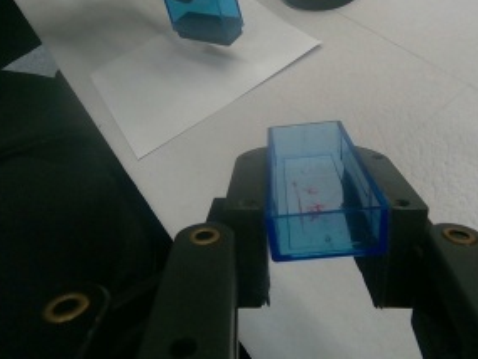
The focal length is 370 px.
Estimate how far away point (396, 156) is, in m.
0.209
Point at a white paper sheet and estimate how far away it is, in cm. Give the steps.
Pixel: (178, 78)
Endpoints: (114, 116), (275, 17)
Size in pixels = sqrt((275 - 114)^2 + (116 - 17)^2) = 189 px
Physical size: about 14.8 cm
Distance from the camera = focal length * physical size / size in pixels = 370 * 14.8 / 189 = 29.0 cm
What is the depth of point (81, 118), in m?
0.300
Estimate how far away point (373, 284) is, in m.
0.082
